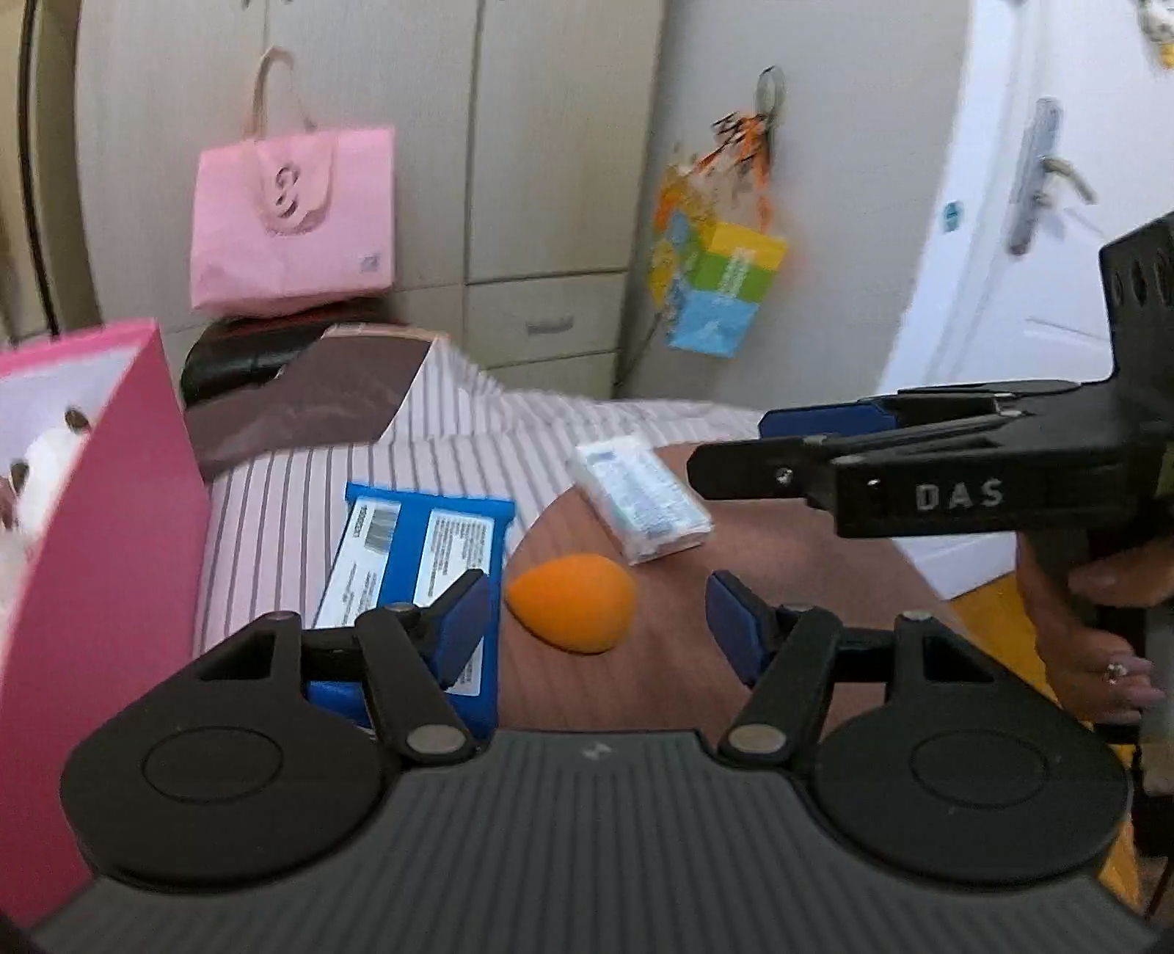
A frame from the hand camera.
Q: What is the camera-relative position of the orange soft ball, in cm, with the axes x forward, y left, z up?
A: (20.8, 0.6, -5.8)
